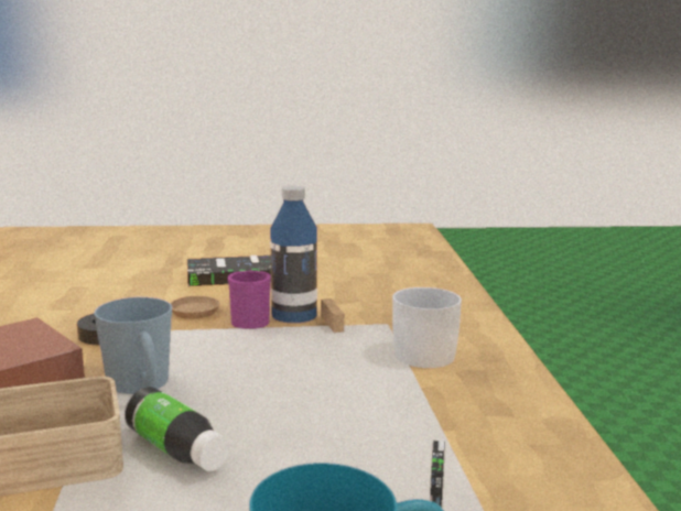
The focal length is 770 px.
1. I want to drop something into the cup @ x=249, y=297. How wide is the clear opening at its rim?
roughly 5 centimetres
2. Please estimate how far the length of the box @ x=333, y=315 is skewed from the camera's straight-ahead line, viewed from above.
roughly 17 deg
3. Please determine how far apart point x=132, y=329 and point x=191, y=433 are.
roughly 16 centimetres
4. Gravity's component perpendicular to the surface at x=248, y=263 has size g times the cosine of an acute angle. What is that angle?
roughly 0 deg
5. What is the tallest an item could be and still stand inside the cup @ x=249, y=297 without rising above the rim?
roughly 6 centimetres
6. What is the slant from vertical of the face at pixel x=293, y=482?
roughly 3 deg
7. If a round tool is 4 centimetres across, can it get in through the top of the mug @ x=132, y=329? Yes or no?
yes
